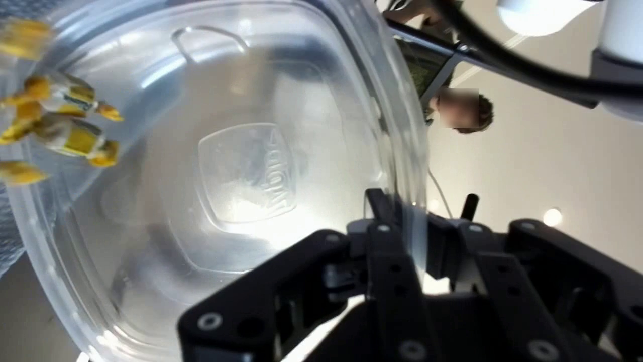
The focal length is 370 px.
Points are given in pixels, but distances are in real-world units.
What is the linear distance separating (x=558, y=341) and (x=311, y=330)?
68 millimetres

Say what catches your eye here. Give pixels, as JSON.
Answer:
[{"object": "clear plastic bowl", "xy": [241, 171]}]

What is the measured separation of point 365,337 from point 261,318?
0.98 inches

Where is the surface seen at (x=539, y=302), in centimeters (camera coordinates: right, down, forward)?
(4.7, 2.6, 8.1)

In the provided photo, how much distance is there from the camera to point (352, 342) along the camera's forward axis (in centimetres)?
8.1

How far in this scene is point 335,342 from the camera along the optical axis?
3.23 inches

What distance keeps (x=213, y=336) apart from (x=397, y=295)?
0.04 meters

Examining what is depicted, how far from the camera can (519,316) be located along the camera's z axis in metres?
0.08

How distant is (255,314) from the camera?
89 mm

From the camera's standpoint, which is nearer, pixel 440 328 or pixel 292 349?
pixel 440 328

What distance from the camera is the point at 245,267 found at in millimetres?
229

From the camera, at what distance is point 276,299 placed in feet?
0.31

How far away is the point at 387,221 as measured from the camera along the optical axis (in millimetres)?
136

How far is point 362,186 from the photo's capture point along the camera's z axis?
0.20m

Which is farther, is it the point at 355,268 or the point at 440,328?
the point at 355,268

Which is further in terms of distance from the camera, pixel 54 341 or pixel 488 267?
pixel 54 341

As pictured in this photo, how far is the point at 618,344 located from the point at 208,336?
0.318 ft

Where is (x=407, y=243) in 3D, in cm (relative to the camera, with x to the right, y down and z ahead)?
(3.2, 2.4, 14.2)
